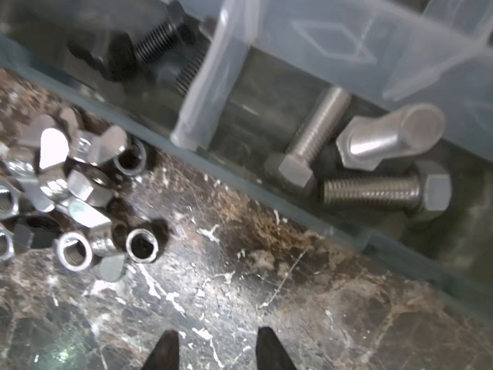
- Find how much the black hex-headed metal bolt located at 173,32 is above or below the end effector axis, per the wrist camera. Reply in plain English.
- In the eye-in-hand camera, the up/down gap between the gripper's aim and the black hex-headed metal bolt located at 173,32 is 10.8 centimeters up.
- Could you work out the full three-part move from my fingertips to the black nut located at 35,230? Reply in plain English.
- For the jaws to reach the black nut located at 35,230, they need to travel 10.7 centimeters left, 1.3 centimeters up and 6.0 centimeters forward.
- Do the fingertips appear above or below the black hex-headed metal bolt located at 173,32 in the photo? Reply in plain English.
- The fingertips appear below the black hex-headed metal bolt located at 173,32 in the photo.
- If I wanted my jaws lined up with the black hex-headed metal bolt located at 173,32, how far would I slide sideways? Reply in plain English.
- Seen from the wrist camera, the black hex-headed metal bolt located at 173,32 is offset from the fingertips by 2.1 centimeters left.
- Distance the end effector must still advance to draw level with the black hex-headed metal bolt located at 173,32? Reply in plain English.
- The axial distance from the jaws to the black hex-headed metal bolt located at 173,32 is 8.5 centimeters.
